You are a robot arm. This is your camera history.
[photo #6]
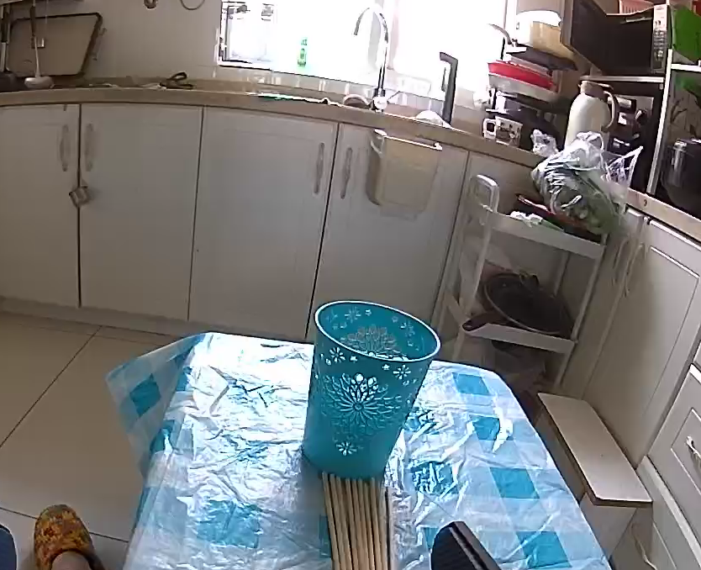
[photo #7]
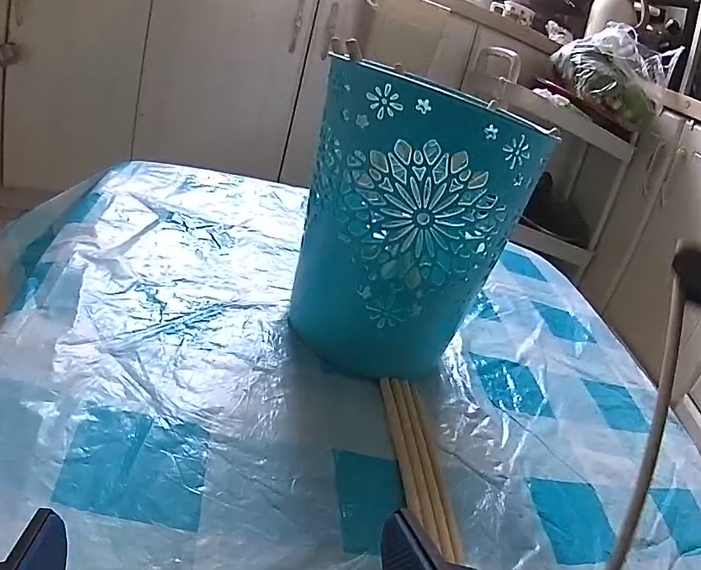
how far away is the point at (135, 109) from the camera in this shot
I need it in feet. 3.7 ft
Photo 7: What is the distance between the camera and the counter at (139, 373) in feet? 0.7 ft
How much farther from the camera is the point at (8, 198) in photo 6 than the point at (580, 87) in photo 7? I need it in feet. 1.3 ft
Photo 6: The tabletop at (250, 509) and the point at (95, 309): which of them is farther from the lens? the point at (95, 309)
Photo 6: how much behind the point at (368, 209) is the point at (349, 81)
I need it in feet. 1.3 ft
